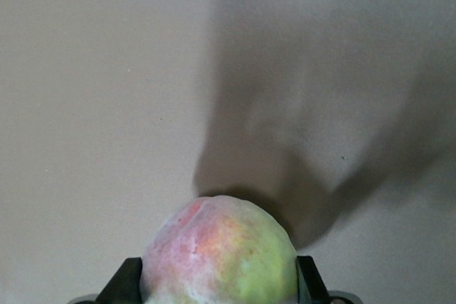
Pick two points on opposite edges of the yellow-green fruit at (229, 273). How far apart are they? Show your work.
Physical size: about 6.6 cm
Endpoints: (142, 273), (296, 273)
Apparent size = 296 - 142 = 154 px
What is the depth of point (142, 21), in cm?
15.1
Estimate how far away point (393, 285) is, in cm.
16.4
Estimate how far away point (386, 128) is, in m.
0.133
